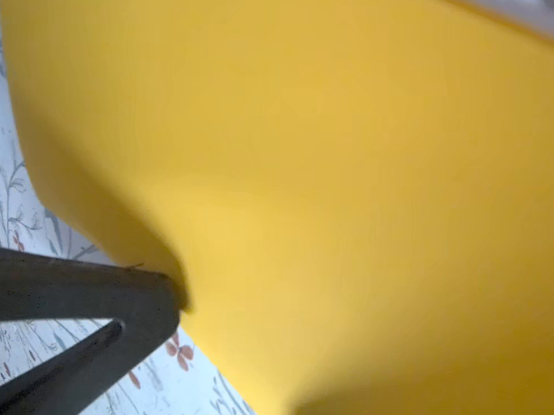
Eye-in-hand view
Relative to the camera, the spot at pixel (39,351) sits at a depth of 221 mm.
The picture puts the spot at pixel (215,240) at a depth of 95 mm.
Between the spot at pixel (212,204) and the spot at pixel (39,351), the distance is 194 mm.
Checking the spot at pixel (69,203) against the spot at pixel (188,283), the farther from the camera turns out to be the spot at pixel (69,203).
